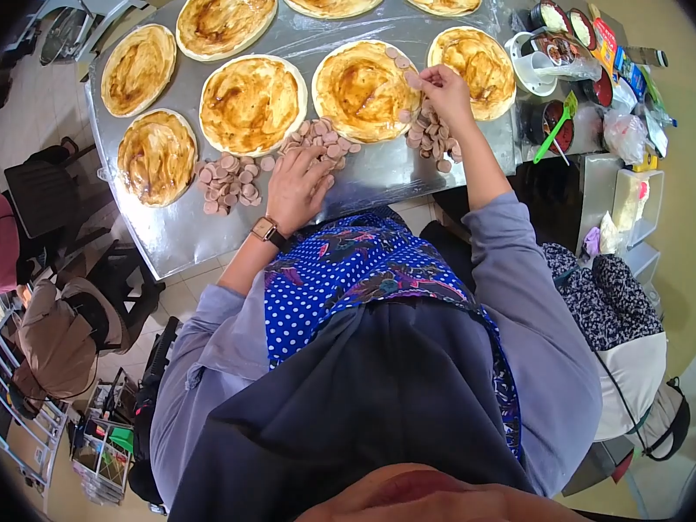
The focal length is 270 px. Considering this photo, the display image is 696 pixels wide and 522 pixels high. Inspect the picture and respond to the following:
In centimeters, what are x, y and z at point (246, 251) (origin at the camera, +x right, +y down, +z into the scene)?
(-15.1, -1.4, 37.9)

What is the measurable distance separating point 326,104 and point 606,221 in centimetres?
103.3

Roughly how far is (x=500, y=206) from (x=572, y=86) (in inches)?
25.41

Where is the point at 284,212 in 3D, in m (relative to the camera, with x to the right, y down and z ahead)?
(-0.093, -0.071, 0.378)

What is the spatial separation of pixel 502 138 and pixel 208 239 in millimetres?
689

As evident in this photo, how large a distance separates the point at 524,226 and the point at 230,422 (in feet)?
1.34

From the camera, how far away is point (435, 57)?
0.38 m

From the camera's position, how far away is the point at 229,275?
1.226 feet

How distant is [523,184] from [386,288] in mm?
1381

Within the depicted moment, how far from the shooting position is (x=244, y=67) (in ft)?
1.18

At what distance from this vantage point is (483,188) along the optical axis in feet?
1.16

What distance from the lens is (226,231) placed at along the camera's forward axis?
517 millimetres

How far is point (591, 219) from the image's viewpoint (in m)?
0.64

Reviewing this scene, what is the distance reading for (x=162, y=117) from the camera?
0.37 meters

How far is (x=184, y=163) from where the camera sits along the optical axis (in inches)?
16.86

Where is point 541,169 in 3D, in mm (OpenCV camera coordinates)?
(986, -468, 1044)

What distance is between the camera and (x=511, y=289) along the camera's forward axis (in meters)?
0.27
